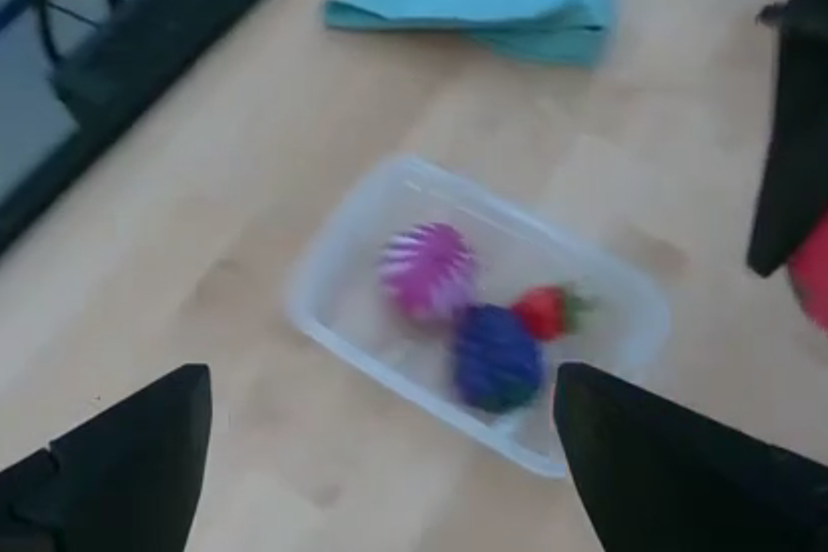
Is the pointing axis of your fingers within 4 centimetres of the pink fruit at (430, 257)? no
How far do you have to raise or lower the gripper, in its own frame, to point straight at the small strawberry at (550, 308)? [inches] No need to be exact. 3 inches down
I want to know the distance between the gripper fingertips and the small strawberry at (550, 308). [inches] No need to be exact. 11 inches
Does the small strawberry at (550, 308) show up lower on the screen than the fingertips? no
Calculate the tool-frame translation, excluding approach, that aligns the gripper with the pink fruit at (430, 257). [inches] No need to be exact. 2 inches right, then 2 inches down
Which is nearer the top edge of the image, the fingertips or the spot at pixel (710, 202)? the spot at pixel (710, 202)
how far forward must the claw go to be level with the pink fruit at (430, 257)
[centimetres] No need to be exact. 24 centimetres
